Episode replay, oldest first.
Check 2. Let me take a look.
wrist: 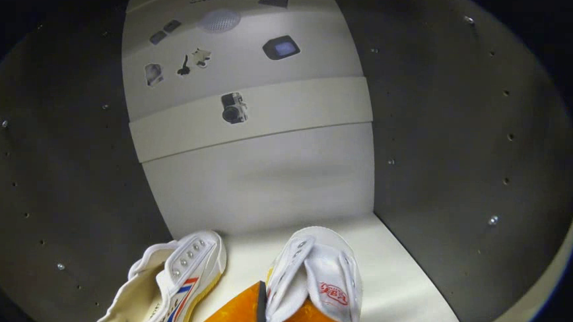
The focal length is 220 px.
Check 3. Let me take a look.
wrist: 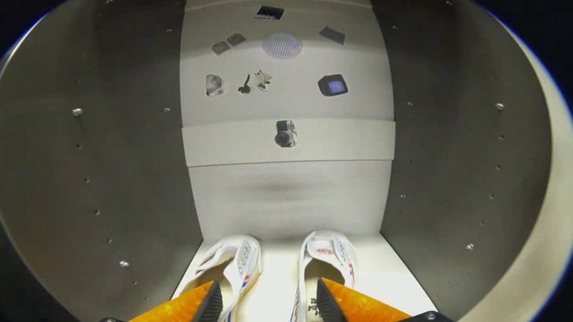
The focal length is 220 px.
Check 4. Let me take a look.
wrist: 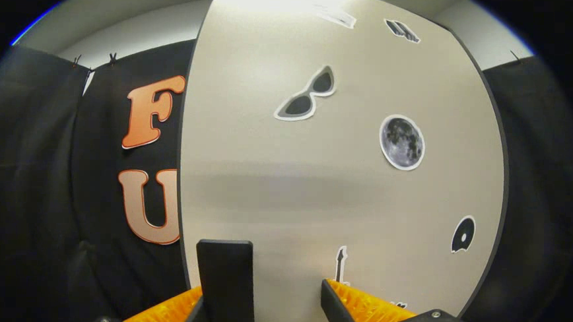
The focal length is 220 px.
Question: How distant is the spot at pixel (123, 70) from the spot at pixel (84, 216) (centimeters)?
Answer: The distance is about 74.3 cm.

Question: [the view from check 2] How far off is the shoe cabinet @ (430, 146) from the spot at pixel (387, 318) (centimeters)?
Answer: Just about 17.4 cm.

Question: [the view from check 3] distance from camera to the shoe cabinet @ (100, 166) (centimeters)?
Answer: About 13.7 cm.

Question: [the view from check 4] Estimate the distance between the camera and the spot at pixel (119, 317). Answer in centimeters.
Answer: That's 45.8 cm.

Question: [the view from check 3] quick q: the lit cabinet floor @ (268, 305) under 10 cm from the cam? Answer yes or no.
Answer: No

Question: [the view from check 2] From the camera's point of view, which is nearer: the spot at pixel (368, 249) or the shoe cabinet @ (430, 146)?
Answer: Going with the shoe cabinet @ (430, 146).

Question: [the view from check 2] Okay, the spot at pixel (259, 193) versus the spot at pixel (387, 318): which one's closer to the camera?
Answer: The closer one is the spot at pixel (387, 318).

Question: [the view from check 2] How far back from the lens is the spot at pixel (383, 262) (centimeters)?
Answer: Around 19.3 cm.

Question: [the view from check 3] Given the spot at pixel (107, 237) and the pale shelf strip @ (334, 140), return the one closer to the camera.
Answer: It looks like the spot at pixel (107, 237) is nearer.

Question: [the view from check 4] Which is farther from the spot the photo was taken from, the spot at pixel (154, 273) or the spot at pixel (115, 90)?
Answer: The spot at pixel (115, 90) is more distant.

